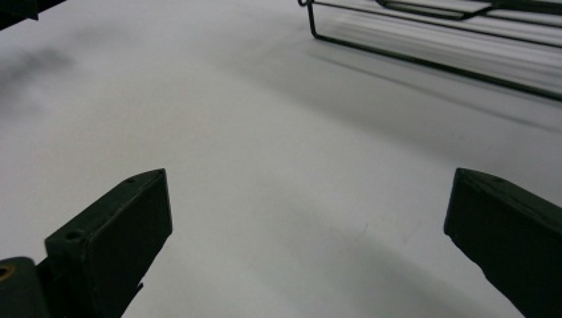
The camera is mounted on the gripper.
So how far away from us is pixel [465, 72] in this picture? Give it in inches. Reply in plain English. About 8 inches from the camera.
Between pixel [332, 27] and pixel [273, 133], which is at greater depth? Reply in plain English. Pixel [332, 27], by depth.
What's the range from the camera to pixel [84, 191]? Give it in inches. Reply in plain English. It's roughly 8 inches from the lens.
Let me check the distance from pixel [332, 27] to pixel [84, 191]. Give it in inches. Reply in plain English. Just about 10 inches.
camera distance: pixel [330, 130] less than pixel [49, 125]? yes
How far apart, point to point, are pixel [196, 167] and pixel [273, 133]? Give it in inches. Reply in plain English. It comes to 2 inches.
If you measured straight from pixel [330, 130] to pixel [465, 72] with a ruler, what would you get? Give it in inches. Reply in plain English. Straight line: 4 inches.
